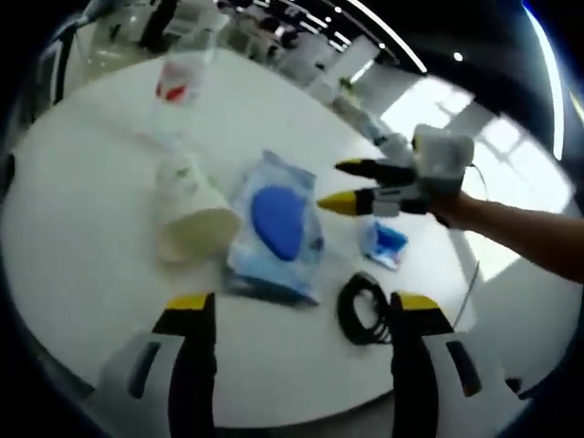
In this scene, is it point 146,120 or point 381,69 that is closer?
point 146,120

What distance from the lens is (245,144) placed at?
0.302 metres

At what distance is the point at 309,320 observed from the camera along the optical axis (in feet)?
0.623

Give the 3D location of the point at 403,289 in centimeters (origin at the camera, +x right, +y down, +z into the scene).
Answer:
(22.6, 16.4, 35.6)

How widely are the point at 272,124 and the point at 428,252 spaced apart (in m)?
0.720

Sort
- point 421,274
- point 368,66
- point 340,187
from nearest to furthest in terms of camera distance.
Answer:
1. point 340,187
2. point 421,274
3. point 368,66

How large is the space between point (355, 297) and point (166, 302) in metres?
0.238

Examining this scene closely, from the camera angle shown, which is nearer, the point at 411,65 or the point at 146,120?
the point at 146,120

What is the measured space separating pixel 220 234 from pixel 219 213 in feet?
0.091

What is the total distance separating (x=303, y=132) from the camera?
49.4cm

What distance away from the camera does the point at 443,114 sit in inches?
98.93

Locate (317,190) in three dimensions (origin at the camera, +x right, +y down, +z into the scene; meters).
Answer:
(0.032, -0.044, 0.355)

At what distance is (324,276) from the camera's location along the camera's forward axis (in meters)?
0.242

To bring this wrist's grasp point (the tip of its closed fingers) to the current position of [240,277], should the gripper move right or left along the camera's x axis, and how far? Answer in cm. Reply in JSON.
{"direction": "left", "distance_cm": 5.4}

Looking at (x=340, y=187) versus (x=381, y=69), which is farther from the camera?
(x=381, y=69)

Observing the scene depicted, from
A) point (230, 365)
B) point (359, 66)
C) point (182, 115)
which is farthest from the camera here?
point (359, 66)

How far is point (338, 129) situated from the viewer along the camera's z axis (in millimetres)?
789

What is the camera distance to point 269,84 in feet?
2.044

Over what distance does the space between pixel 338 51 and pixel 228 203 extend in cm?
581.3

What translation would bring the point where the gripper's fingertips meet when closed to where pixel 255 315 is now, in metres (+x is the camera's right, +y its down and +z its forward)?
(-0.039, 0.043, 0.035)

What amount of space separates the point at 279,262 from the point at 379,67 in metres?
6.548

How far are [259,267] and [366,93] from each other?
5850mm

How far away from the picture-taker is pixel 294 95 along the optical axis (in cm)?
72.5

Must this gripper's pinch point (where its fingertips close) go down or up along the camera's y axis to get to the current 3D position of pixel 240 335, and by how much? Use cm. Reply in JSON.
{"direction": "down", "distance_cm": 5.5}

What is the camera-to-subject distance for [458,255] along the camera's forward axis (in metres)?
1.770

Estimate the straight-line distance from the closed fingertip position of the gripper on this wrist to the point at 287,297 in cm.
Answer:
7.9

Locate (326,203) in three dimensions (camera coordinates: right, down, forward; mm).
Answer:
(30, -12, 223)
